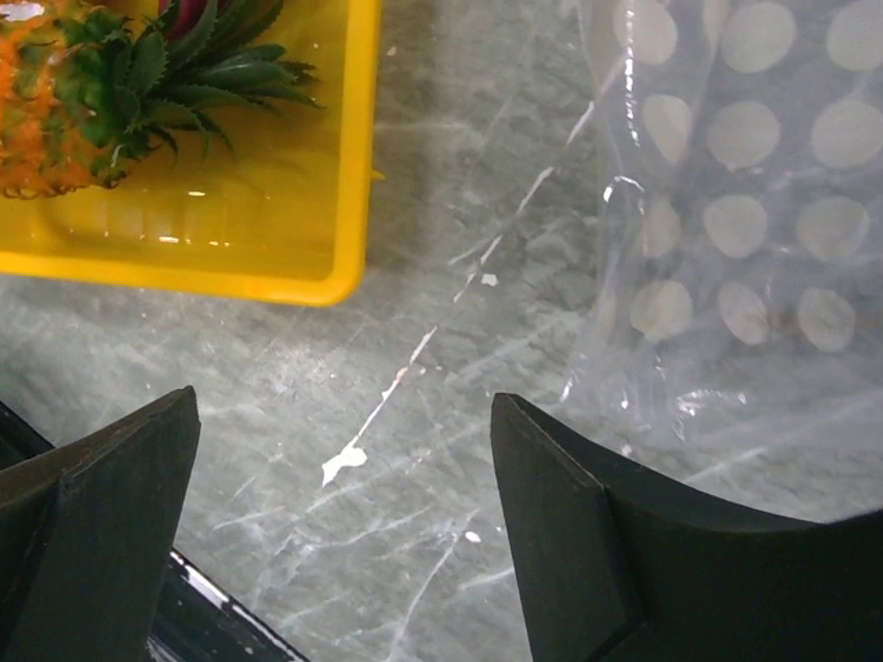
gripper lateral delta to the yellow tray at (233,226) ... 2.8 in to the left
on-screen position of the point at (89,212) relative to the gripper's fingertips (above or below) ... above
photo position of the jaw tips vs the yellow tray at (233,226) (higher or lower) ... lower
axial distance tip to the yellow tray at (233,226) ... 7.2 in
